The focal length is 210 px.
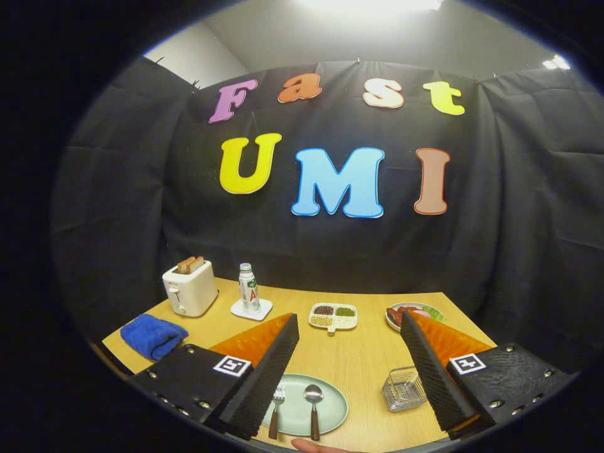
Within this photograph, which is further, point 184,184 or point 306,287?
point 184,184

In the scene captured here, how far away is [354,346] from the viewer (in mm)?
464

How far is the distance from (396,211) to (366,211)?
0.397 ft

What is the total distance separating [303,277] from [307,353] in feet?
1.45

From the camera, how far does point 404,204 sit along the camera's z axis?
29.36 inches

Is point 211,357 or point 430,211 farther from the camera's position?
point 430,211

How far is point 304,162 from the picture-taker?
2.757 feet

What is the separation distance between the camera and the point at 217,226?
0.98 m

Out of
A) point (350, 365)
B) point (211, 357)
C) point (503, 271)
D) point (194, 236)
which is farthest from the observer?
point (194, 236)

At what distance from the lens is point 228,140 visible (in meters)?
0.95

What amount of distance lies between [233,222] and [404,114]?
97.7 cm

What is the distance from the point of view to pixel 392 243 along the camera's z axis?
2.519 ft

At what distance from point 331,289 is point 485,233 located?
765mm

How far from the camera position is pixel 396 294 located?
0.78 m

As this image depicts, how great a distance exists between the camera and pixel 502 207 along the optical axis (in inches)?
24.30

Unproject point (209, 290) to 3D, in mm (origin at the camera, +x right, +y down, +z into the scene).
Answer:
(-378, 279, 726)

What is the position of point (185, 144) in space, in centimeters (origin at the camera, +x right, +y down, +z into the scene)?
(-76.9, -58.1, 104.8)

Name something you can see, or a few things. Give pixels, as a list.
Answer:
- pale green plate (332, 413)
